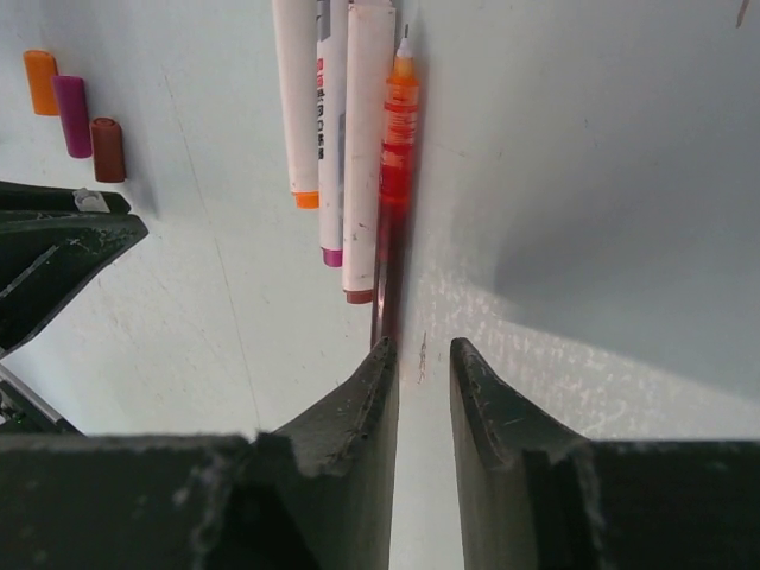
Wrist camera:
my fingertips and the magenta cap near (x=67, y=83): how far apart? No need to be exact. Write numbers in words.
Twenty-three centimetres
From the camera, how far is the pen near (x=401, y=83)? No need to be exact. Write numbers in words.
Fourteen centimetres
